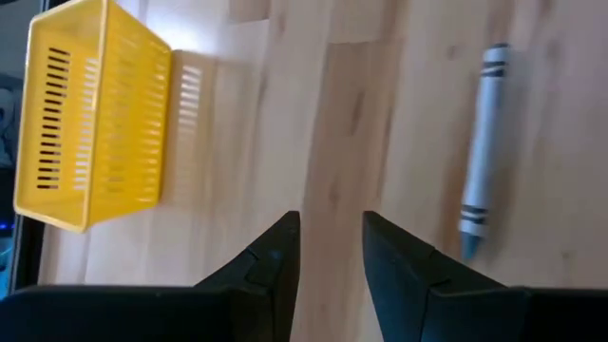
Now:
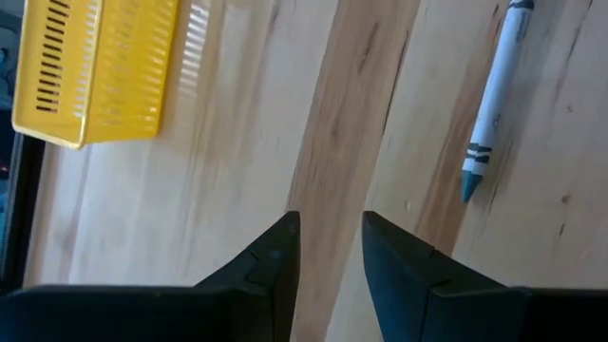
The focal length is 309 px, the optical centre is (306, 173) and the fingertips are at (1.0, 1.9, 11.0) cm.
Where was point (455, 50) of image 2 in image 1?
[439, 114]
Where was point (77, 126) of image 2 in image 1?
[79, 204]
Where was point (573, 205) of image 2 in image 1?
[573, 261]
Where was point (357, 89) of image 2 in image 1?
[350, 152]
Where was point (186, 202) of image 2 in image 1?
[193, 261]
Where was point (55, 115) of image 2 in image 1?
[56, 192]
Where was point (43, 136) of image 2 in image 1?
[44, 218]
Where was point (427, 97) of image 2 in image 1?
[417, 160]
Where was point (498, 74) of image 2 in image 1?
[482, 139]
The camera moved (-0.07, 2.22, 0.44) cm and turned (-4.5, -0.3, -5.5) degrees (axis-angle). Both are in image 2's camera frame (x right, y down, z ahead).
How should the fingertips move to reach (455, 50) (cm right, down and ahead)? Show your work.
Same point in image 1: (439, 114)
Lens distortion: small
With the camera's turn undone = (439, 114) rotated by (4.5, 0.3, 5.5) degrees = (449, 102)
Disparity in y = 102 − 50 = 52 px
Pixels from centre = 102 − 173 = -71 px
Depth = (focal length × move down − pixels from centre × move ahead) / disparity = (309 × 2.22 − (-71) × 0.44) / 52 = (685.98 − (-31.24)) / 52 = 717.22 / 52 = 13.8 cm
Right of the camera = (x − centre x) × depth / focal length = (455 − 306) × 13.8 / 309 = 6.7 cm
Down from the camera = (y − centre y) × depth / focal length = (50 − 173) × 13.8 / 309 = -5.5 cm
Offset = (right, down, depth) − fingertips = (6.7, -5.5, 13.8) − (1.0, 1.9, 11.0) = (5.7, -7.4, 2.8) cm
Between the fingers? no
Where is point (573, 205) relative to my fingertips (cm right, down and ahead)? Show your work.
Same point in image 1: (573, 261)
Lens distortion: small
With the camera's turn undone = (573, 261) rotated by (4.5, 0.3, 5.5) degrees = (562, 260)
Disparity in y = 260 − 205 = 55 px
Pixels from centre = 260 − 173 = 87 px
Depth = (focal length × move down − pixels from centre × move ahead) / disparity = (309 × 2.22 − 87 × 0.44) / 55 = (685.98 − 38.28) / 55 = 647.7 / 55 = 11.8 cm
Right of the camera ≈ 10.4 cm
Down from the camera ≈ 1.2 cm
Offset = (right, down, depth) − fingertips = (10.4, 1.2, 11.8) − (1.0, 1.9, 11.0) = (9.4, -0.7, 0.8) cm
Between the fingers? no
